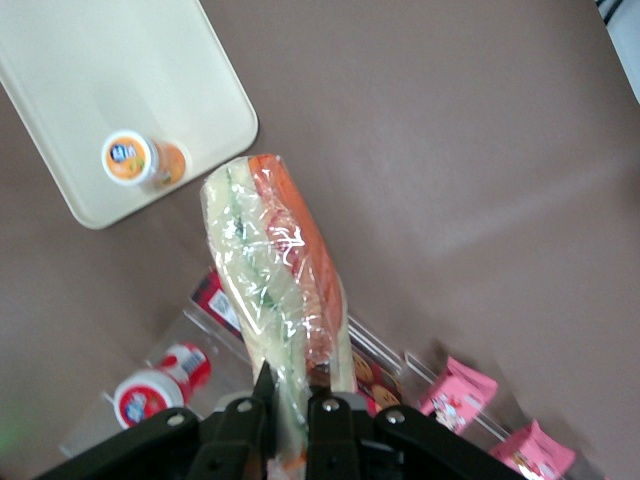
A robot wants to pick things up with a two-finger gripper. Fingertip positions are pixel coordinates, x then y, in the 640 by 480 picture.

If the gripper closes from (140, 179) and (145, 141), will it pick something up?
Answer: No

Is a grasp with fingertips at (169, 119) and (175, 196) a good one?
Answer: No

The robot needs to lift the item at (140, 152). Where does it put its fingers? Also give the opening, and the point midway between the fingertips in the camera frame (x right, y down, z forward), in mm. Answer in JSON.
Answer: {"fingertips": [[139, 195], [146, 124]], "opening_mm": 77, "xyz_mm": [-199, -88, 421]}

